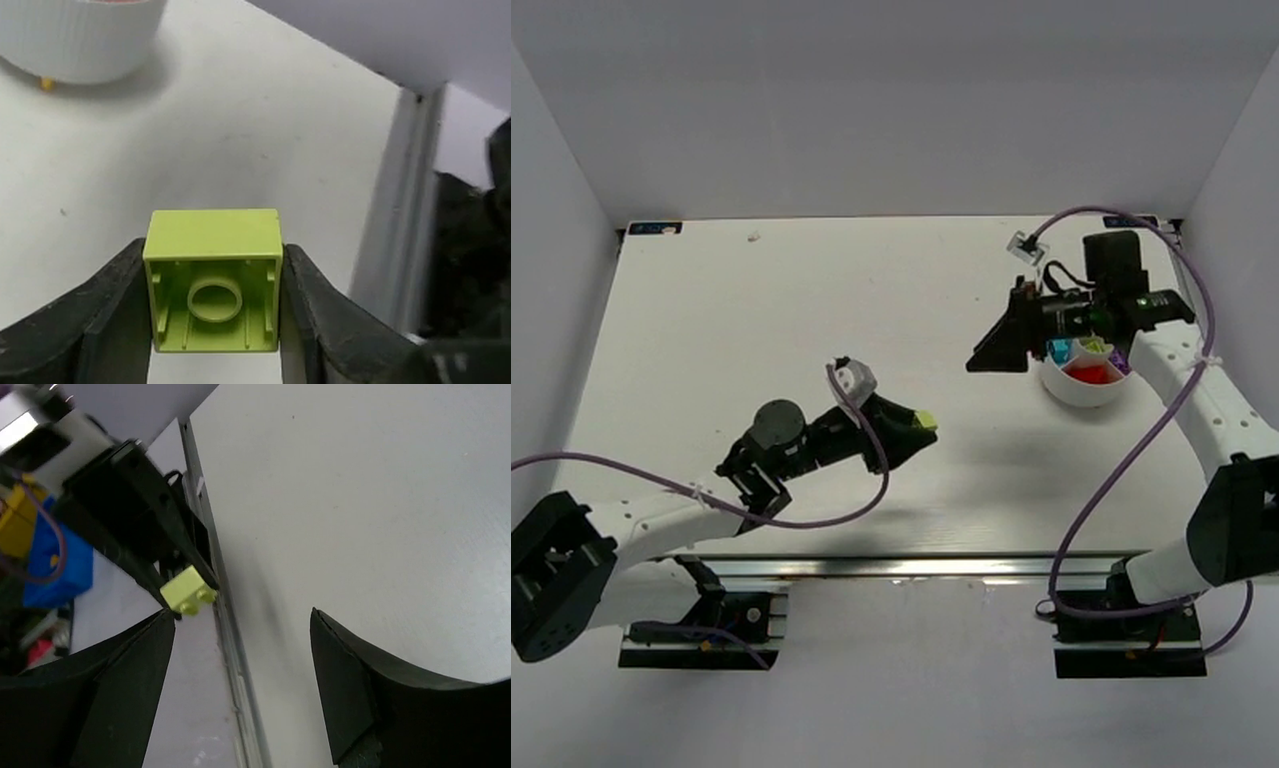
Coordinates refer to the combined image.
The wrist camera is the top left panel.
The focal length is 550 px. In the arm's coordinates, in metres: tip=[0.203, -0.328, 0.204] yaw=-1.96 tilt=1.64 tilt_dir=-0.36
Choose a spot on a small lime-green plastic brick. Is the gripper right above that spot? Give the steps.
Small lime-green plastic brick: pixel (211, 277)
Going straight down, the gripper lands at: (217, 255)
Gap right in the image ≈ -0.005 m
Gap up in the image ≈ -0.017 m
Image right, in the arm's axes = (cos(yaw), sin(yaw)) = (cos(-1.96), sin(-1.96)) = (-0.379, -0.925)
Image up, in the arm's axes = (-sin(yaw), cos(yaw)) = (0.925, -0.379)
Move = gap right * image right + gap up * image up = -0.005 * (-0.379, -0.925) + (-0.017) * (0.925, -0.379) = (-0.014, 0.011) m
Goal = tip + move = (0.203, -0.328) + (-0.014, 0.011) = (0.189, -0.317) m
Distance to move = sqrt((-0.014)^2 + 0.011^2) = 0.018 m
Lined up (within 0.02 m)? 0.018 < 0.02, so yes
